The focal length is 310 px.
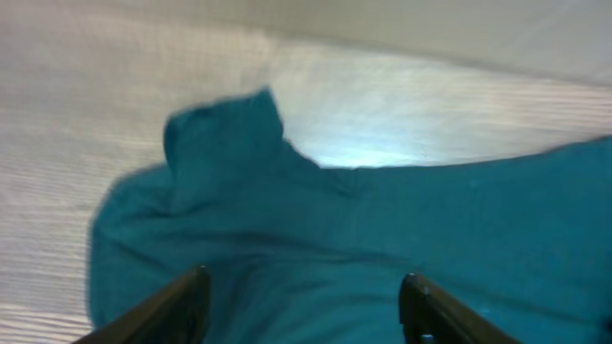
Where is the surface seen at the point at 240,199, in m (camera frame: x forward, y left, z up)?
(0.374, 0.080, -0.032)

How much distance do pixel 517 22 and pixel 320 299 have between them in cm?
38.1

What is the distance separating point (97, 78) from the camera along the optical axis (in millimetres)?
384

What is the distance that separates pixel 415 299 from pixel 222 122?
344 mm

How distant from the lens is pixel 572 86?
426mm

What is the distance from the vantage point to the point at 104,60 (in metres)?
0.388

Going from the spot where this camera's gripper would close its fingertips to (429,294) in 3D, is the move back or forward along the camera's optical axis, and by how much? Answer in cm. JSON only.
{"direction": "back", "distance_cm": 2.1}

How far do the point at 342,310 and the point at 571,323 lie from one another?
286 millimetres

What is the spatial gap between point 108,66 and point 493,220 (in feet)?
1.726

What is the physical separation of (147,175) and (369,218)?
274 millimetres

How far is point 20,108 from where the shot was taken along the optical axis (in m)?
0.373

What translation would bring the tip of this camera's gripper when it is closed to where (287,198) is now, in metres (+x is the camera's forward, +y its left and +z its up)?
(0.283, 0.023, 0.003)

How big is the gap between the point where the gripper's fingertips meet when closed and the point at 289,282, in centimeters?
28.7

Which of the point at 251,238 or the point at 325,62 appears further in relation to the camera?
the point at 325,62

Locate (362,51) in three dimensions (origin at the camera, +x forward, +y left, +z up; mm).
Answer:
(412, -74, 162)

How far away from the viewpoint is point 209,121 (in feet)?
1.261

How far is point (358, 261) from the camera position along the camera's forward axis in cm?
37.4

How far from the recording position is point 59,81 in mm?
381

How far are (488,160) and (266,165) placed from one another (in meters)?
0.287

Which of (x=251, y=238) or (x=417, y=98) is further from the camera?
(x=417, y=98)

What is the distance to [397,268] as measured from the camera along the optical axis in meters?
0.378

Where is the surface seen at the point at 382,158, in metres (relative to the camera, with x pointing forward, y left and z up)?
(0.394, -0.095, 0.019)

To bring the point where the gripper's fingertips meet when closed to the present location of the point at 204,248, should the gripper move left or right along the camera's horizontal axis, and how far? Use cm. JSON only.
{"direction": "left", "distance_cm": 12.0}

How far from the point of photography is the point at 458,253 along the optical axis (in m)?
0.387
